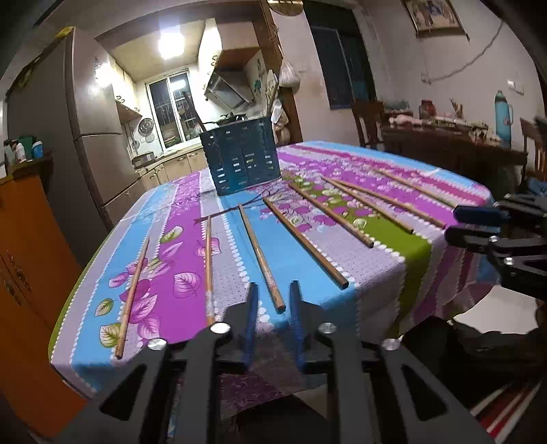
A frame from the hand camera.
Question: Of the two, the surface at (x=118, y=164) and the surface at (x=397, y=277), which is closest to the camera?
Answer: the surface at (x=397, y=277)

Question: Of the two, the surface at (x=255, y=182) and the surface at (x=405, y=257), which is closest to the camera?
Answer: the surface at (x=405, y=257)

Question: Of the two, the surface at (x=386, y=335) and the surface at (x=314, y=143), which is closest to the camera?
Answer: the surface at (x=386, y=335)

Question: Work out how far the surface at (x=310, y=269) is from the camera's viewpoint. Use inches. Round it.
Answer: 7in

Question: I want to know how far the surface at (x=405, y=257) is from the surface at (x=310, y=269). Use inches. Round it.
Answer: 4in

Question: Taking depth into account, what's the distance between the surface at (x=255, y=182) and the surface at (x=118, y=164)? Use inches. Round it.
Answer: 40in

